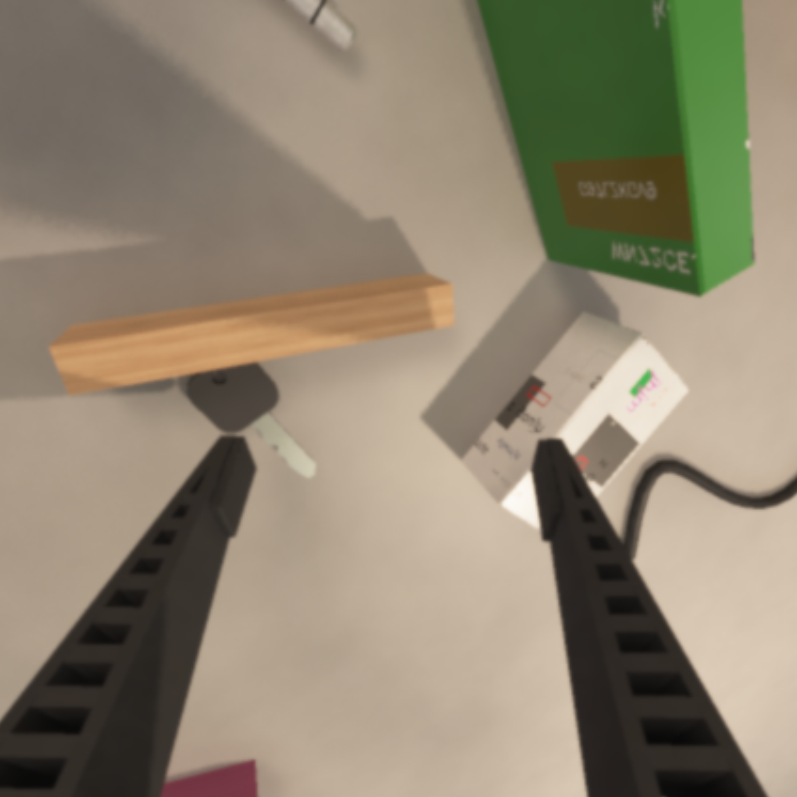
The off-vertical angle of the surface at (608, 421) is 90°.
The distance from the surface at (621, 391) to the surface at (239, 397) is 0.121 m.
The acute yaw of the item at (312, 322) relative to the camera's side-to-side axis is 6°.
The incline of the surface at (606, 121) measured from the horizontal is 90°.
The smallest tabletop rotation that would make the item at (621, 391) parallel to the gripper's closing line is 48°.
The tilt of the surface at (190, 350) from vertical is 90°.
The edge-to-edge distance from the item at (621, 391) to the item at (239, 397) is 0.055 m.
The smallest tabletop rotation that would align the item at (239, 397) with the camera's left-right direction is 58°.
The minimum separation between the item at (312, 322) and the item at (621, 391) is 0.048 m.
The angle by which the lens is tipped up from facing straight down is 29°.
